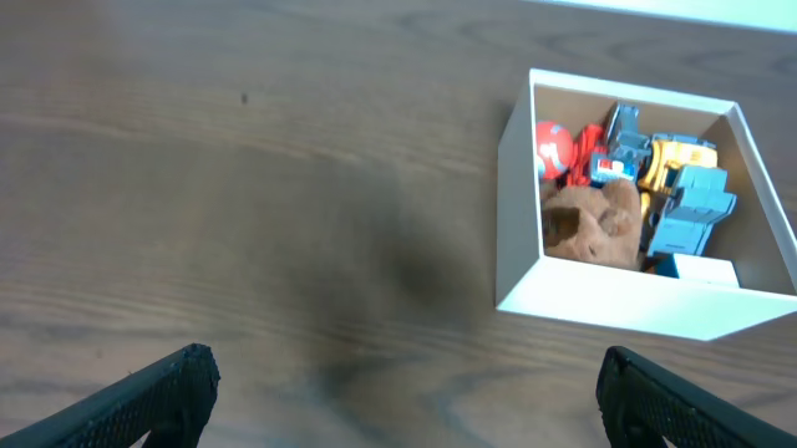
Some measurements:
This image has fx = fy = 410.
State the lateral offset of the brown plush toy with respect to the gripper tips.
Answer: 13.2 cm to the right
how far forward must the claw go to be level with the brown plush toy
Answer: 18.4 cm
